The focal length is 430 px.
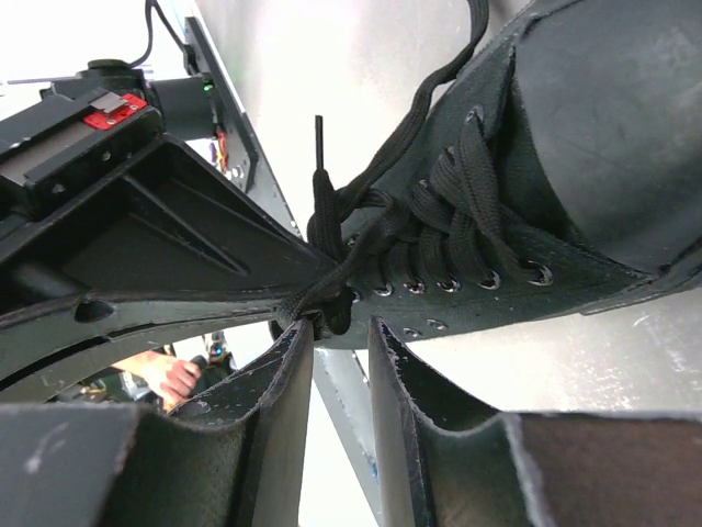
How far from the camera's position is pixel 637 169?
0.09m

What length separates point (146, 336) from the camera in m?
0.14

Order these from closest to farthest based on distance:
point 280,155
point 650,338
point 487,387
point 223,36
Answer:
1. point 650,338
2. point 487,387
3. point 280,155
4. point 223,36

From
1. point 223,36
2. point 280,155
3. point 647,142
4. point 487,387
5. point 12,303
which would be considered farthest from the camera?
point 223,36

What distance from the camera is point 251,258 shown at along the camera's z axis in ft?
0.48

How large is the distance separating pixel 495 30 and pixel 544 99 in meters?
0.07

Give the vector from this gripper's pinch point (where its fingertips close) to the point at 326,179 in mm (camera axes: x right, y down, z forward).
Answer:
(-5, -53, 11)

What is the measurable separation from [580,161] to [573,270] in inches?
1.05

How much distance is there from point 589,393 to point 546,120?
4.53 inches

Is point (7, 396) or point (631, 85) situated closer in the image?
point (631, 85)

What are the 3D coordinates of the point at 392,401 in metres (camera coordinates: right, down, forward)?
(0.008, 0.026, 0.084)

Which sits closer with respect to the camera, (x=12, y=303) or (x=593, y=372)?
(x=12, y=303)

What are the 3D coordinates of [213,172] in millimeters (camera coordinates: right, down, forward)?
(-48, -33, 150)

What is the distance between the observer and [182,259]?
0.452 feet

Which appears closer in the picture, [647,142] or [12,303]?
[647,142]

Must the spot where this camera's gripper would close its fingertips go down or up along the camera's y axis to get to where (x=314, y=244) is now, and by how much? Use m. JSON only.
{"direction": "up", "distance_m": 0.029}

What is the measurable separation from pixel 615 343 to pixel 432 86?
11.0 cm

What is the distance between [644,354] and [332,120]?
21.1 cm

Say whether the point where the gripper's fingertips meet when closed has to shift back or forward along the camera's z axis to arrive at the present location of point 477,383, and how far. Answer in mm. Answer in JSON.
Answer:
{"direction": "forward", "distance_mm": 75}

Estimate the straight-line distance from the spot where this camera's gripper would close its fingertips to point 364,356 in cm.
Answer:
19.7

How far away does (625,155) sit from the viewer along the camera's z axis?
87 mm

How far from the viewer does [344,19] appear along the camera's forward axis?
0.755ft

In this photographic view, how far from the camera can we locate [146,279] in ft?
0.43

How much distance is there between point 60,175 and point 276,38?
238 millimetres

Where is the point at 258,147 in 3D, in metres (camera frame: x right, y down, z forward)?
(-0.088, -0.114, 0.409)

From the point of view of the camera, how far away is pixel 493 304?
0.449 ft

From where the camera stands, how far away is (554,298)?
11.9cm
